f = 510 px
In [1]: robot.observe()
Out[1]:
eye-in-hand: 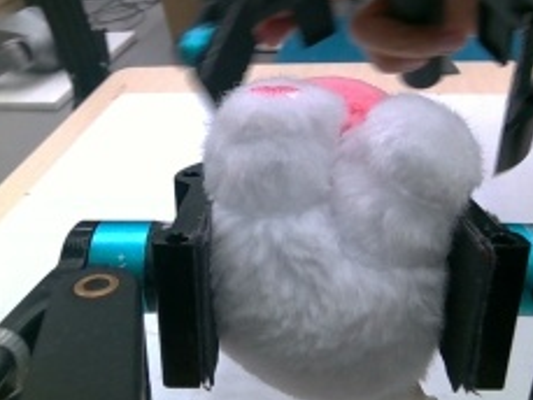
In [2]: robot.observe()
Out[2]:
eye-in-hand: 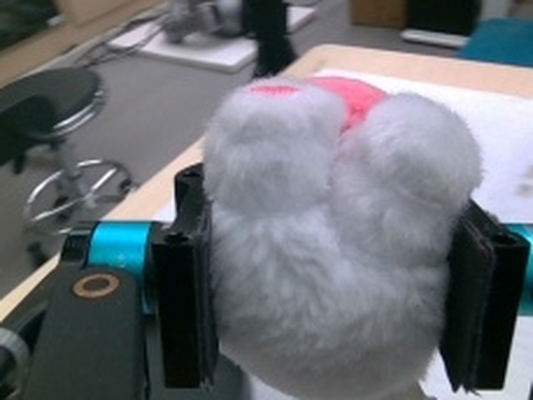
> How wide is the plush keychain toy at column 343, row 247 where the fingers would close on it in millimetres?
around 39 millimetres
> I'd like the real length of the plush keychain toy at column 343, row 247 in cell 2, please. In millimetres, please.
around 58 millimetres
